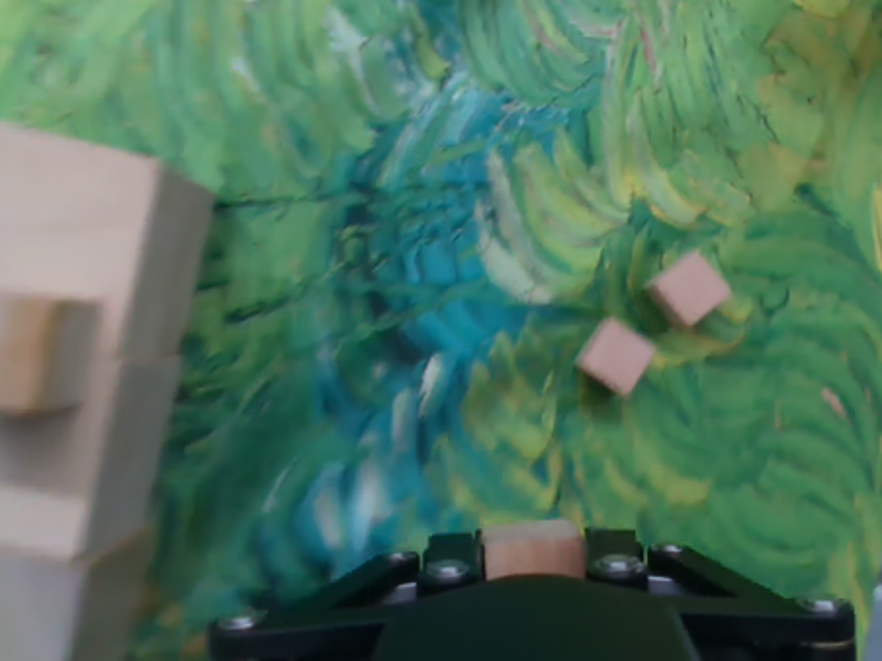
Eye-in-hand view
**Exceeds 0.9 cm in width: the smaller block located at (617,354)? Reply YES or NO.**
YES

